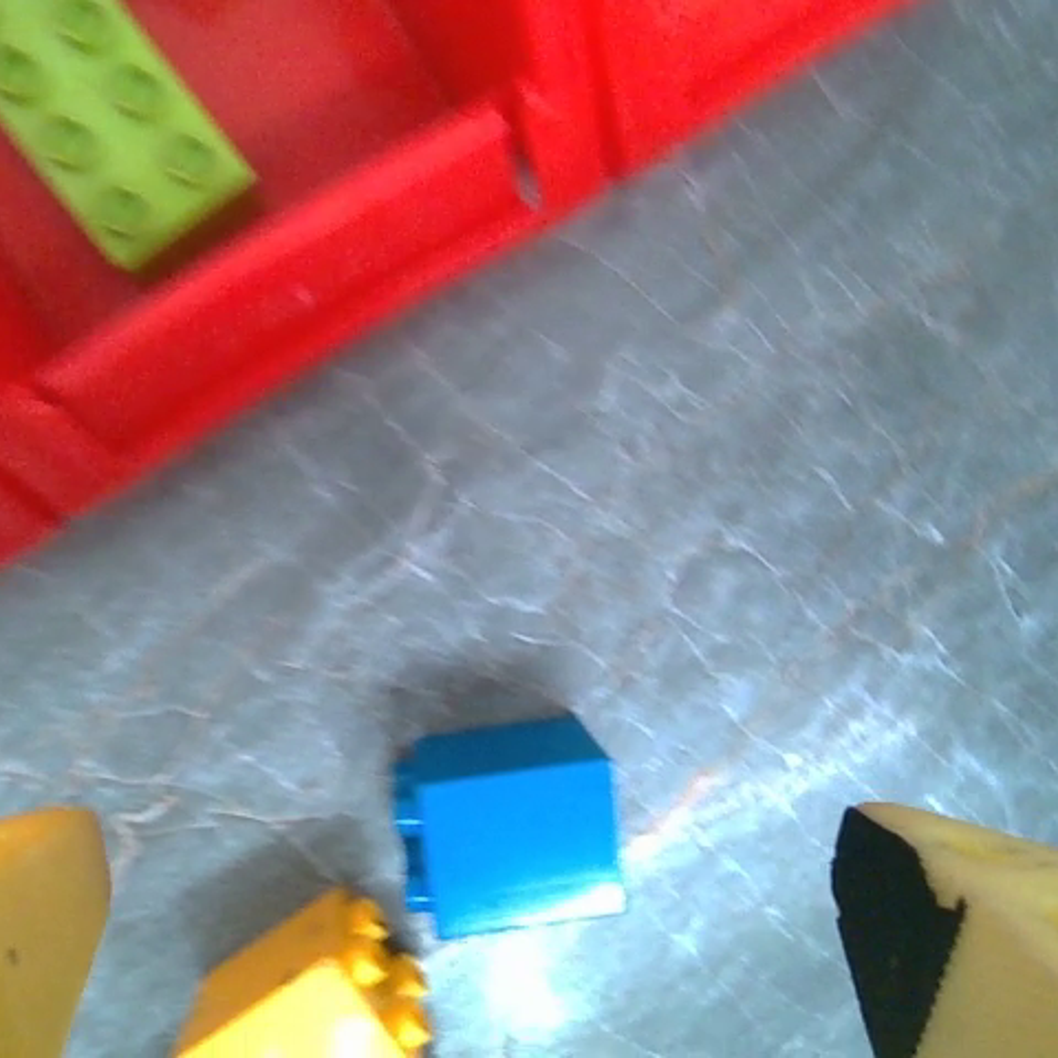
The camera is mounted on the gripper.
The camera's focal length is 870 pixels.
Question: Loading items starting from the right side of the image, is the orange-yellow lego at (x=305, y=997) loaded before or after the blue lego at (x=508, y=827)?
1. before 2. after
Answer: 2

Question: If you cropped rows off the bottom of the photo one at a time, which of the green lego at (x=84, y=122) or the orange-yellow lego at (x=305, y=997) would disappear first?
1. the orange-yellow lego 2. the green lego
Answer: 1

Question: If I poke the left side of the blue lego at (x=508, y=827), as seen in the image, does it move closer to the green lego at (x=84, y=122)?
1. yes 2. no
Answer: 2

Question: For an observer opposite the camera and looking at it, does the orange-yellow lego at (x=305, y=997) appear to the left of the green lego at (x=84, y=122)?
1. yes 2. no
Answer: 1

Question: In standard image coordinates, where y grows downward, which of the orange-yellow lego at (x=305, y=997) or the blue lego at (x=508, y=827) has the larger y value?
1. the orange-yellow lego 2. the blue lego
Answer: 1

